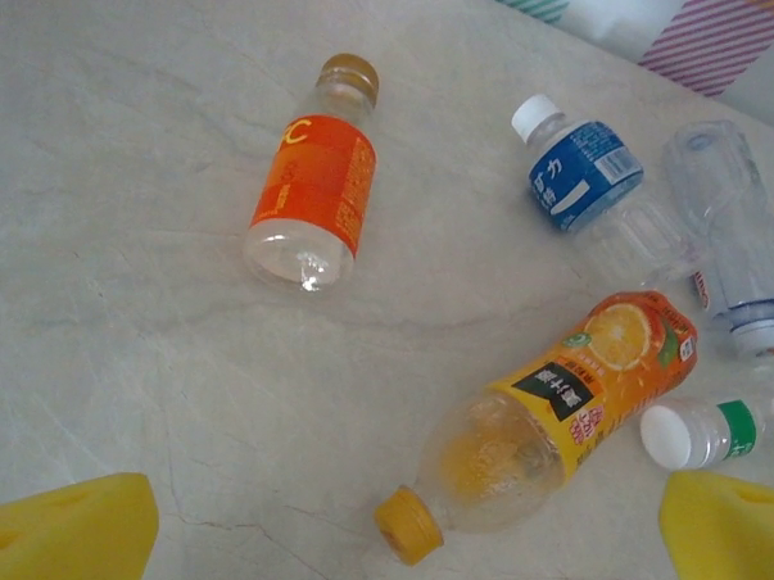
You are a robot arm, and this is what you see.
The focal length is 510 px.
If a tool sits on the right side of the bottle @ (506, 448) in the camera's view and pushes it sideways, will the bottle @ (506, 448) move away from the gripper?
No.
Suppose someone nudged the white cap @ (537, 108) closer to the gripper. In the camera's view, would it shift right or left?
Left.
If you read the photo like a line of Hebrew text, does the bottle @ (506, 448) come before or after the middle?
Before.
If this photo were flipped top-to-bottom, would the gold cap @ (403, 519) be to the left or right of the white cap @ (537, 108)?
Left.
